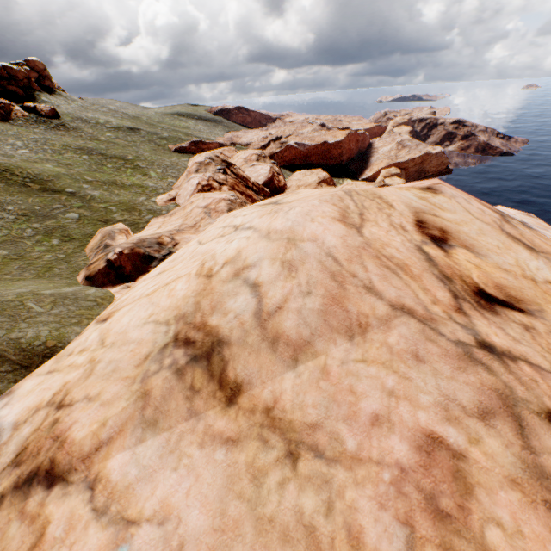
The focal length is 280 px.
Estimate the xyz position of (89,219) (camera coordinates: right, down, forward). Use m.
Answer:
(-21.33, -6.36, 31.53)

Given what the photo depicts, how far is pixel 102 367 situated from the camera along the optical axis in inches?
156

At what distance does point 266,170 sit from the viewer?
52.2m

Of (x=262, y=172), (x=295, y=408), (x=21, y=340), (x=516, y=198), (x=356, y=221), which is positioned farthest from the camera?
(x=516, y=198)

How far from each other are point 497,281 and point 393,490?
398 cm

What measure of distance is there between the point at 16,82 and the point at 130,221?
5595cm

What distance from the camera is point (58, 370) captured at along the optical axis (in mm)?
4320

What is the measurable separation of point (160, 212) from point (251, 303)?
38.3m

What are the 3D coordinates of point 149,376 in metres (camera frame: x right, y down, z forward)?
(-1.59, 1.27, 3.47)

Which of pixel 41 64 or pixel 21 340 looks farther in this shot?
pixel 41 64

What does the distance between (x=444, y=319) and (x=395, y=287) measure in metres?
0.73

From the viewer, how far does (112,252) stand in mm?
22953

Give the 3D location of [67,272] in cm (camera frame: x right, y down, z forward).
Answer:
(-1769, -26, 2344)

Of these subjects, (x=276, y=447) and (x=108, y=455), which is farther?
(x=108, y=455)

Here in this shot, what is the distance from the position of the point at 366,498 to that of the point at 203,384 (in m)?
1.99

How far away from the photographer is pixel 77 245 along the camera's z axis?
27.5 meters

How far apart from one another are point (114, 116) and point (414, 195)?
293 feet

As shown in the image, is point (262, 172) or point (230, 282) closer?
point (230, 282)

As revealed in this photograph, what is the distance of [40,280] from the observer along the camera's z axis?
827 inches

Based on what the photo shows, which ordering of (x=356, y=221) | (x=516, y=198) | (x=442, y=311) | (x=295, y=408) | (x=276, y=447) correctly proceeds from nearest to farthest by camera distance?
(x=276, y=447) < (x=295, y=408) < (x=442, y=311) < (x=356, y=221) < (x=516, y=198)

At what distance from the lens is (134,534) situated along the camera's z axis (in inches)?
98.0

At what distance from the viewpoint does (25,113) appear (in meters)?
54.3

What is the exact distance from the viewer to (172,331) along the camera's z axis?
158 inches
